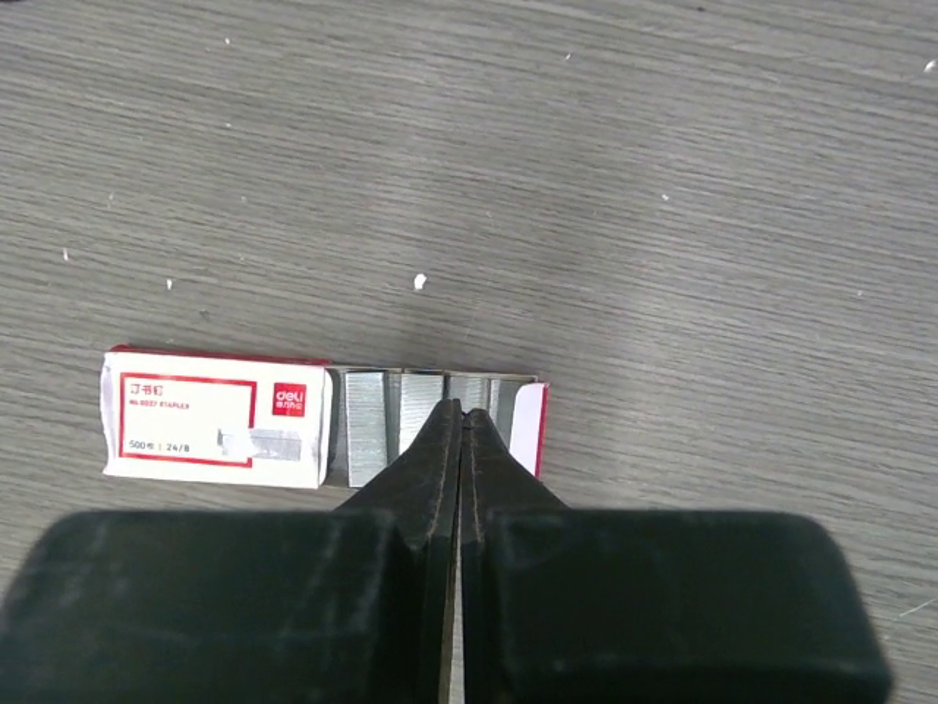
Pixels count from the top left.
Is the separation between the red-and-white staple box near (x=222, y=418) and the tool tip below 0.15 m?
Yes.
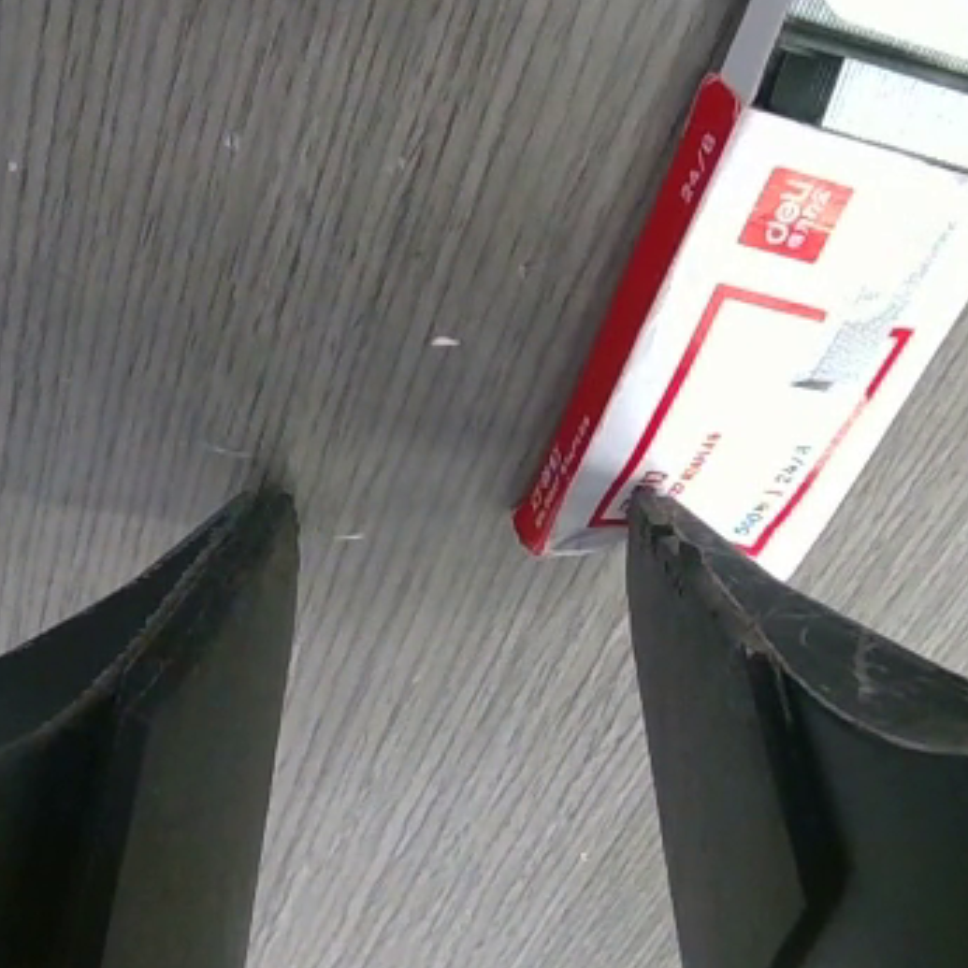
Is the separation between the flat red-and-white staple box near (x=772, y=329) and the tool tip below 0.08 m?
Yes.
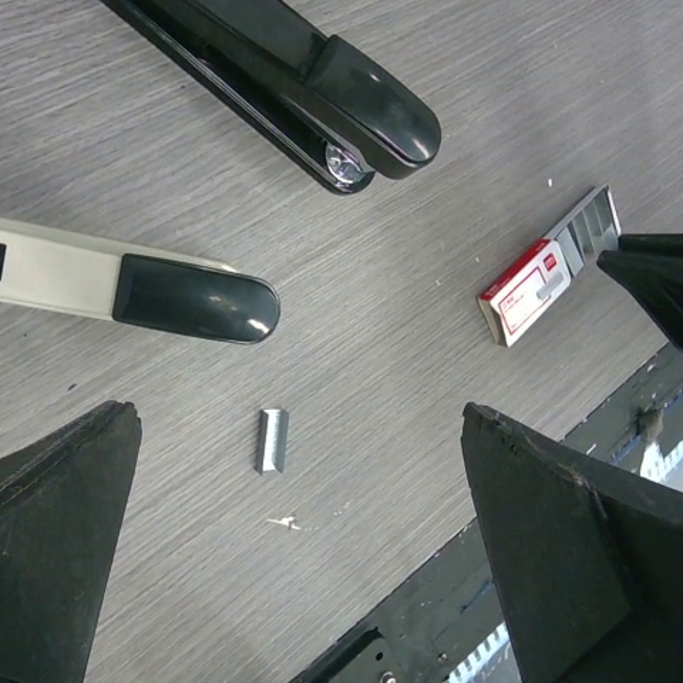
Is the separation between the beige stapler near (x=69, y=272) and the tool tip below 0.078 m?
No.
